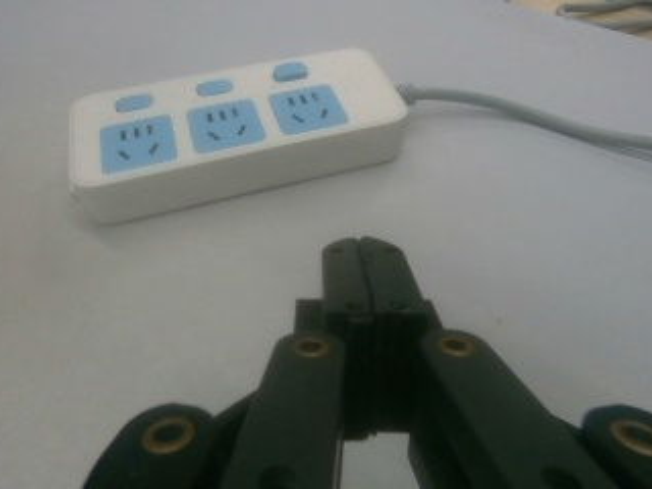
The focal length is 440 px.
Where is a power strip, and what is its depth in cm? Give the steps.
Position in the image: (194, 139)
Edge pixels: (69, 165), (401, 99)
Apparent span = √((401 - 69)² + (165 - 99)²) = 338 px
Actual span ≈ 16.5 cm
Depth = focal length · actual span / apparent span = 440 · 16.5 / 338 = 21.5 cm
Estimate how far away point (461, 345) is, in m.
0.074
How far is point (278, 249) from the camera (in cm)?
21.1
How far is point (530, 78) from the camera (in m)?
0.295
